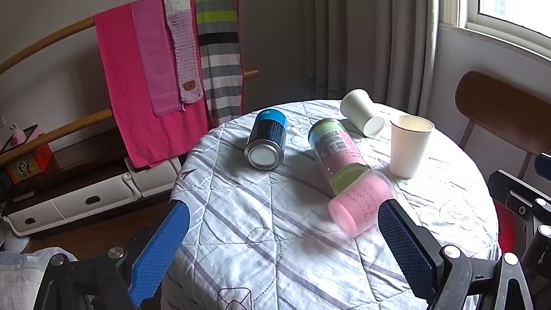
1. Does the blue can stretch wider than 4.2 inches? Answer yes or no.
No.
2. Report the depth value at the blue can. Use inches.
About 14.8 inches.
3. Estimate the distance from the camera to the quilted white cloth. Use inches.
About 9.6 inches.
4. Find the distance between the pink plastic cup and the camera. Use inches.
About 9.8 inches.
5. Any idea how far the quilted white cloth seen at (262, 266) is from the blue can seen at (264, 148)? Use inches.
About 7.3 inches.
